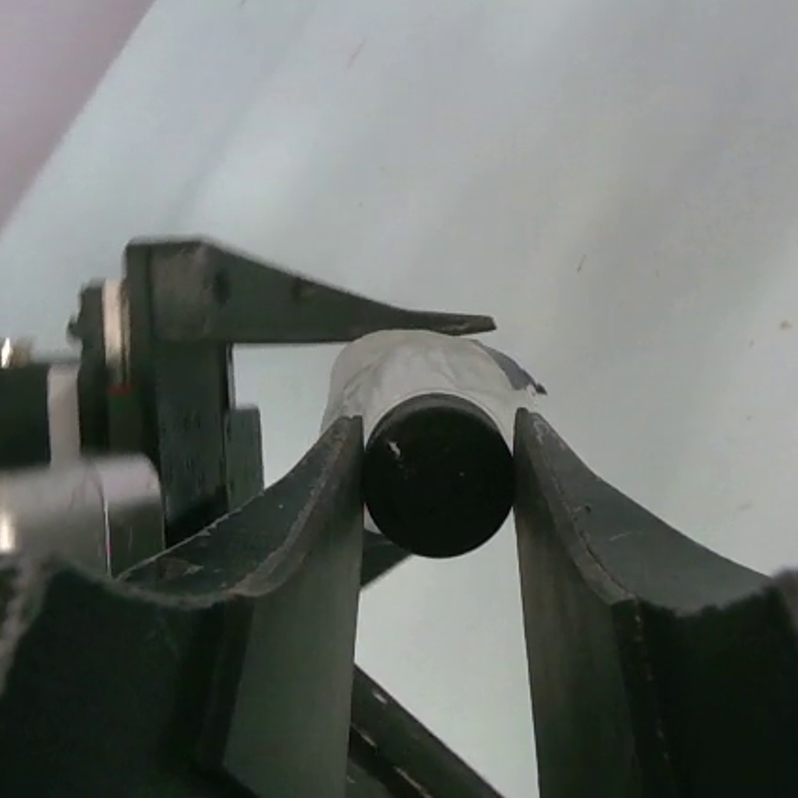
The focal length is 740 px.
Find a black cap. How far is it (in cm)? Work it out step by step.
Pixel: (440, 459)
Endpoints: (438, 395), (438, 557)
Apparent size = 557 - 395 = 162 px
Actual size ≈ 3.0 cm
Depth = focal length × actual size / apparent size = 740 × 3.0 / 162 = 13.7 cm
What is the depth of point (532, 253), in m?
0.404
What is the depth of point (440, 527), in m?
0.135
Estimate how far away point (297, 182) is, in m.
0.495
